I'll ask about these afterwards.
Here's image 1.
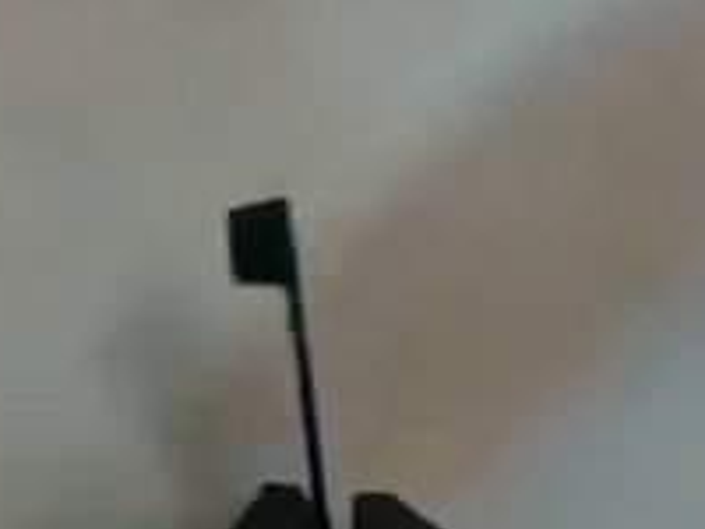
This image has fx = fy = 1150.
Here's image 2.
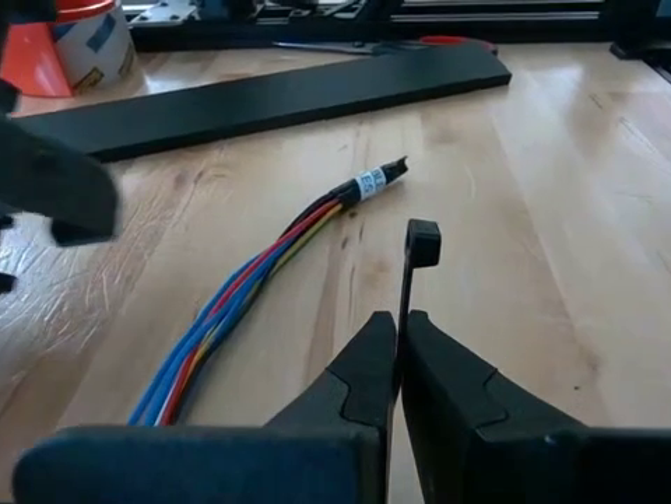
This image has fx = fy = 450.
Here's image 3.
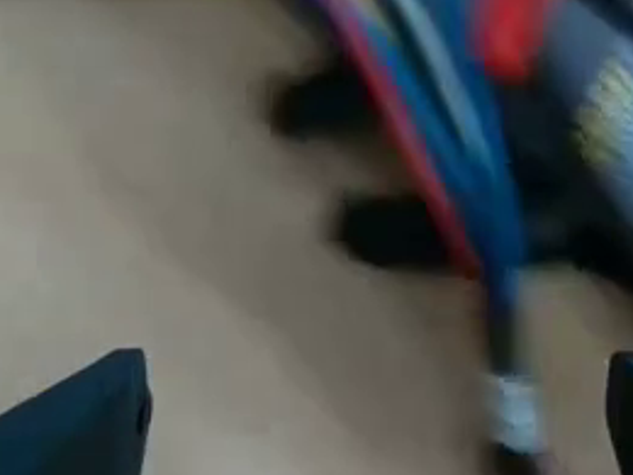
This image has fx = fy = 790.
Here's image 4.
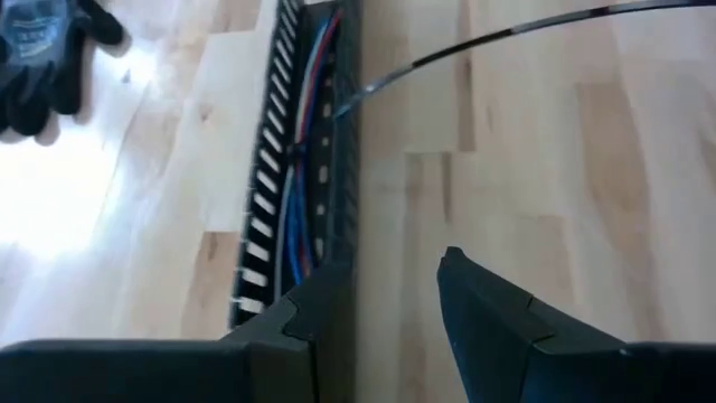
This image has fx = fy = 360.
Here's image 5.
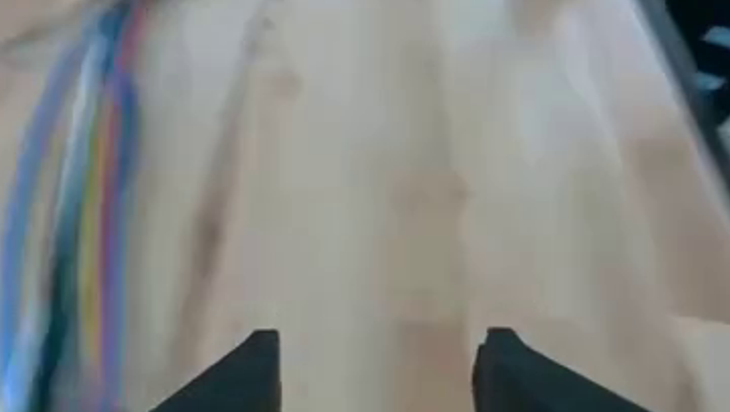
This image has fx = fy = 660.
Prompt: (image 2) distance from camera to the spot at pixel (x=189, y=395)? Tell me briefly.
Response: Roughly 15 cm.

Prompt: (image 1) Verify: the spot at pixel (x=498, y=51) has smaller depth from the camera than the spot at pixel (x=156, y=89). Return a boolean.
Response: False

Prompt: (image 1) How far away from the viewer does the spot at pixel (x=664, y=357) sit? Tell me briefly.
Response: About 14 cm from the camera.

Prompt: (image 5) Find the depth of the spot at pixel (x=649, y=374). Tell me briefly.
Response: Around 24 cm.

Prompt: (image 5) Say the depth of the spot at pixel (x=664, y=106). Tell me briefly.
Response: About 36 cm.

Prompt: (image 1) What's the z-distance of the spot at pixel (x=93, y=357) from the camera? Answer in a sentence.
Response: It's 11 cm away.

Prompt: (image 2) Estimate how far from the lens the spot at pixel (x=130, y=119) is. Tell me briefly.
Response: 29 cm or so.

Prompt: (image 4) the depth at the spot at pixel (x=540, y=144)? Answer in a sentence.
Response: The camera is 21 cm from the spot at pixel (x=540, y=144).

